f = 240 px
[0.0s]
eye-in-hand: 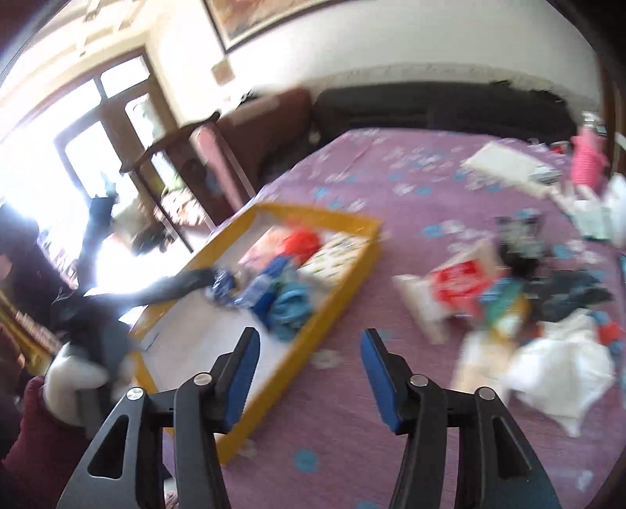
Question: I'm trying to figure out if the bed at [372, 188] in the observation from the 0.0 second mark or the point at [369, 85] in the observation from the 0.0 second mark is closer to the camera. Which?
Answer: The bed at [372, 188] in the observation from the 0.0 second mark.

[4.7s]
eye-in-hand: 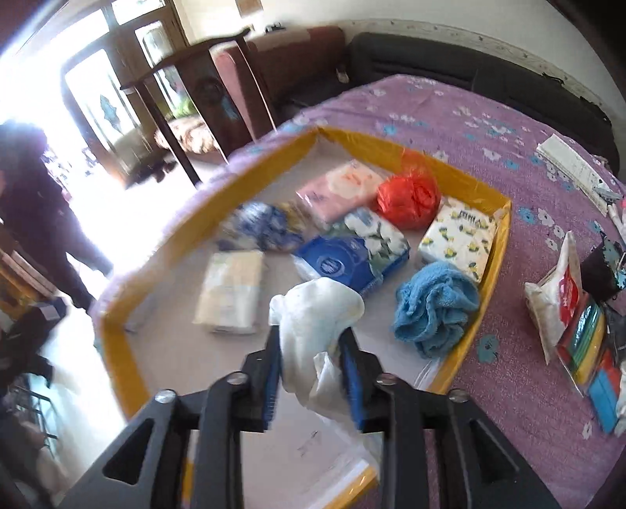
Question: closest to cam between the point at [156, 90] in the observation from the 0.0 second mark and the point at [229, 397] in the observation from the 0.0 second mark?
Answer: The point at [229, 397] in the observation from the 0.0 second mark.

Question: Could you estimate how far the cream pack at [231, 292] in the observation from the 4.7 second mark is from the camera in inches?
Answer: Around 6.6 inches.

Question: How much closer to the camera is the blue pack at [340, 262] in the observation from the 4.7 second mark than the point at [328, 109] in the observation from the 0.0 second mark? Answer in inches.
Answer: 49.3 inches.

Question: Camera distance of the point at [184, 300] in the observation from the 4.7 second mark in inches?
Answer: Around 7.6 inches.

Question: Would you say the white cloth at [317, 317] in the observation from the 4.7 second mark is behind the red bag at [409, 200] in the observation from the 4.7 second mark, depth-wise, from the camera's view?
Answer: No.

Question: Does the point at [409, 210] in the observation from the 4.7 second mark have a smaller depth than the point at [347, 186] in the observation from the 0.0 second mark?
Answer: Yes.

